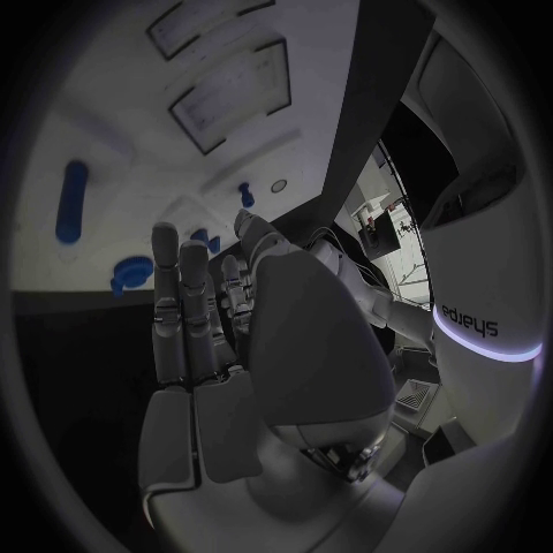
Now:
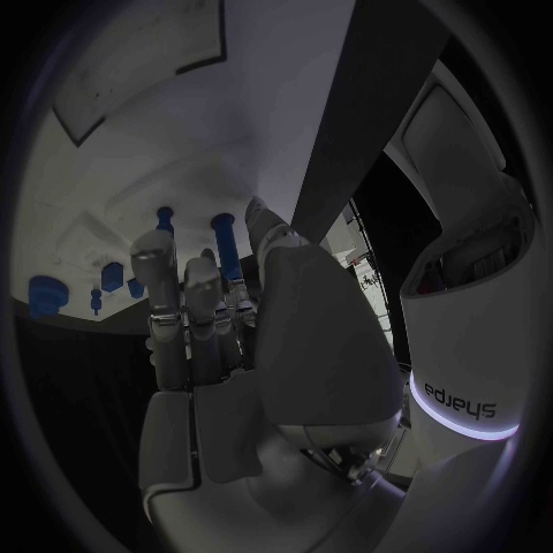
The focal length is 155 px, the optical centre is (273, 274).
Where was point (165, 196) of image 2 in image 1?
[243, 175]
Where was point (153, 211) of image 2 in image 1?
[236, 187]
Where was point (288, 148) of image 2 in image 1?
[321, 129]
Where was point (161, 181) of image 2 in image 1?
[243, 166]
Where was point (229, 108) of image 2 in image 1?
[285, 117]
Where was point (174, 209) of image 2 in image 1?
[249, 183]
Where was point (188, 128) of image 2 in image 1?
[261, 133]
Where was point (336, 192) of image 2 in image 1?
[360, 149]
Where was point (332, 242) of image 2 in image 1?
[364, 188]
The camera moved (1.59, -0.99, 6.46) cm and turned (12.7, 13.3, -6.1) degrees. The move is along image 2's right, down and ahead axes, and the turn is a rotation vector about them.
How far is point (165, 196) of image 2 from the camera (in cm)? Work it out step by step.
In image 1: (243, 175)
Lens distortion: too large to triangulate
Depth by eye ≈ 8.4 cm
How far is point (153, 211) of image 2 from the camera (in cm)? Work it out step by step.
In image 1: (236, 187)
Lens distortion: too large to triangulate
Depth by eye ≈ 8.9 cm
